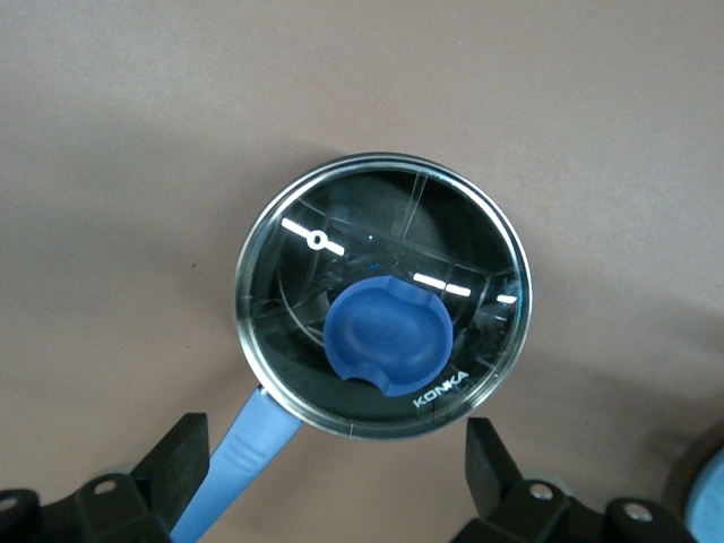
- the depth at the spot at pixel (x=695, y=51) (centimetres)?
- 30.4 cm
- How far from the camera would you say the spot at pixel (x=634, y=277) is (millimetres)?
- 339 mm
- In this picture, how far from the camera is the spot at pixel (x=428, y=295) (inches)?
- 8.1 in
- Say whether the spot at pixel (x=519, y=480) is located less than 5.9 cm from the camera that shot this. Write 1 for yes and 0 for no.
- 0
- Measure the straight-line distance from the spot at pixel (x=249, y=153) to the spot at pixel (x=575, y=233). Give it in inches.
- 9.8 in
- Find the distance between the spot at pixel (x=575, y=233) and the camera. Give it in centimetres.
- 33.1 cm
